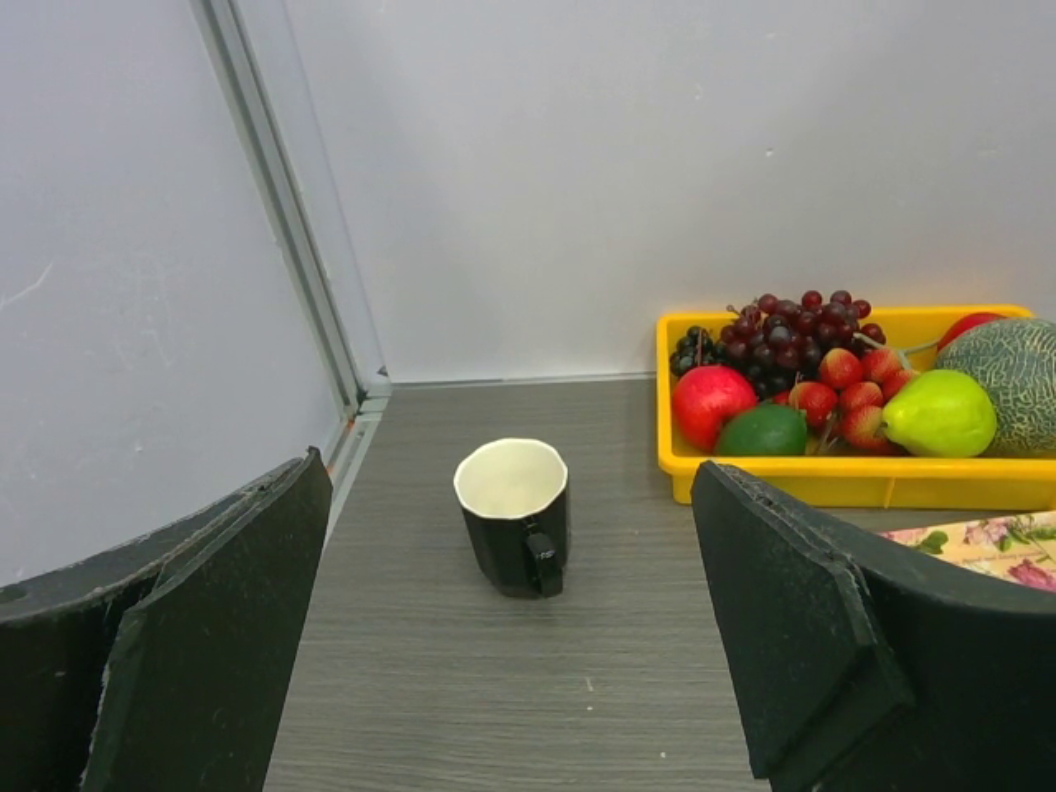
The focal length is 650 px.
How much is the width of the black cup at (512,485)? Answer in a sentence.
That'd be about 0.072 metres.

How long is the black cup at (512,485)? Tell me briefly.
Looks like 0.121 metres.

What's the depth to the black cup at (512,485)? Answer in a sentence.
Its depth is about 0.513 metres.

